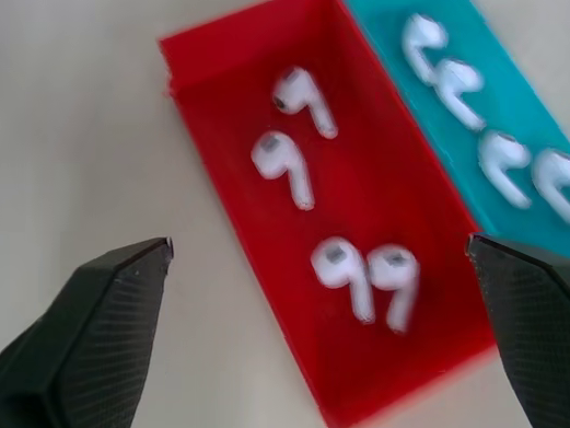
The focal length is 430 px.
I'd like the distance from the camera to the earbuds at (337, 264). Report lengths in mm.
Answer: 173
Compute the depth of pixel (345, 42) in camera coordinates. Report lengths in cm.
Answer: 18.2
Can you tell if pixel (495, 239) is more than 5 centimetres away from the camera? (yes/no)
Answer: yes
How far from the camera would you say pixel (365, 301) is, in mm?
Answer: 174
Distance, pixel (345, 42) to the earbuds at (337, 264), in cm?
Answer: 9.3
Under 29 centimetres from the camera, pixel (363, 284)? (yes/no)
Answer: yes
